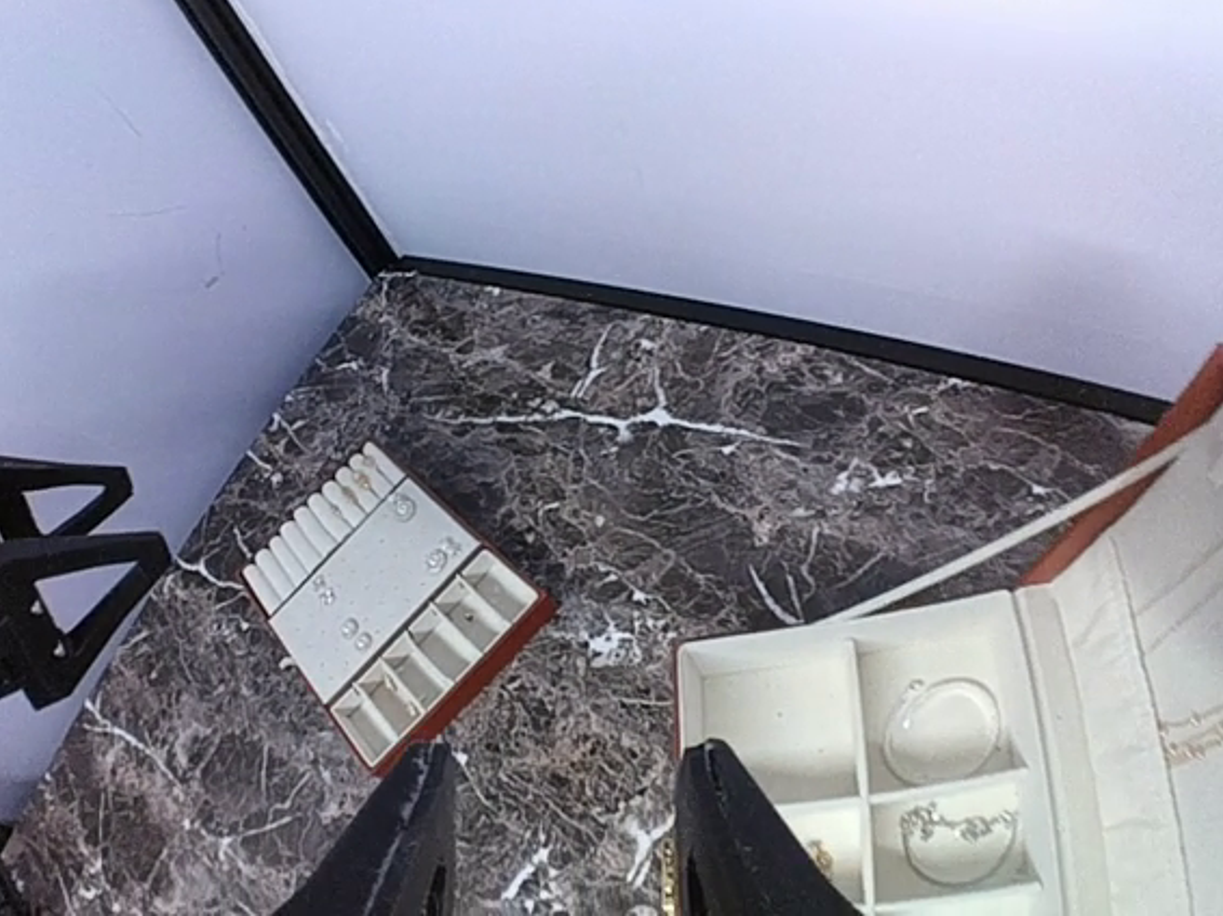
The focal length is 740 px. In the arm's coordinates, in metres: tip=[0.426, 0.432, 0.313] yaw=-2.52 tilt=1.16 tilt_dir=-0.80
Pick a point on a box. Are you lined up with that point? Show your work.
Box: at (394, 608)
Spot straight below the gripper: (759, 863)
Gap right in the picture ≈ -0.211 m
Gap up in the picture ≈ 0.166 m
Picture right, in the arm's axes = (cos(yaw), sin(yaw)) = (cos(-2.52), sin(-2.52)) = (-0.813, -0.582)
Picture up, in the arm's axes = (-sin(yaw), cos(yaw)) = (0.582, -0.813)
Move = gap right × picture right + gap up × picture up = -0.211 × (-0.813, -0.582) + 0.166 × (0.582, -0.813) = (0.268, -0.012) m
Target = tip + move = (0.426, 0.432) + (0.268, -0.012) = (0.694, 0.420) m
Distance to move = √(0.268² + (-0.012)²) = 0.268 m
Lined up (within 0.02 m)? 0.268 ≥ 0.02, so no
